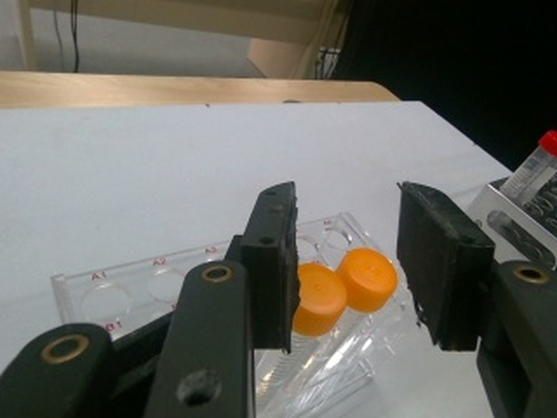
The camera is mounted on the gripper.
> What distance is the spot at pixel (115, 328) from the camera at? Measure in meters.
Its depth is about 0.145m.
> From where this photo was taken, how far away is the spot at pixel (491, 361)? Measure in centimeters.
Roughly 7.0cm.
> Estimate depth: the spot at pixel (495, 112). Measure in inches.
About 39.5in.
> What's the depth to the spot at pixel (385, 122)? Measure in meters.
Maybe 0.533m.
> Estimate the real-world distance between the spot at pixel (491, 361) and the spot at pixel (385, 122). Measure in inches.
19.7in
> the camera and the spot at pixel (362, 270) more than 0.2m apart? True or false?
False.
